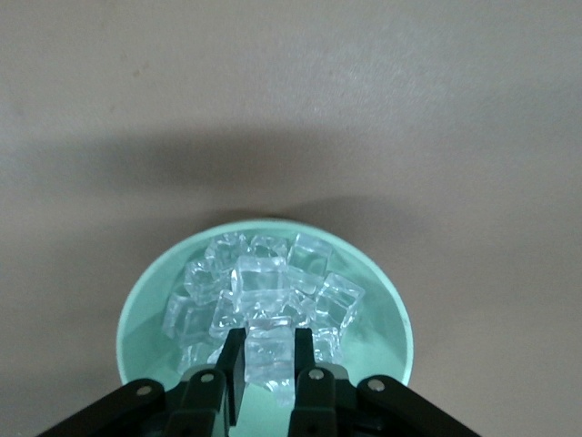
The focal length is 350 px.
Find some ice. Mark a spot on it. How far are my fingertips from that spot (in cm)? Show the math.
Where the fingertips would meet: at (269, 348), depth ≈ 16.4 cm
Ice: at (310, 252), depth ≈ 17.7 cm
Forward = object depth − fingertip depth = 17.7 − 16.4 = 1.3 cm
Right of the fingertips ≈ 2.0 cm
Down from the fingertips ≈ -4.3 cm
Total distance = √(forward² + right² + down²) = √(1.3² + 2.0² + (-4.3)²) = 4.9 cm
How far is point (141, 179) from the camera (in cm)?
19.1
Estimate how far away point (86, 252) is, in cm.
20.2
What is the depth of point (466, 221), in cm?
20.1
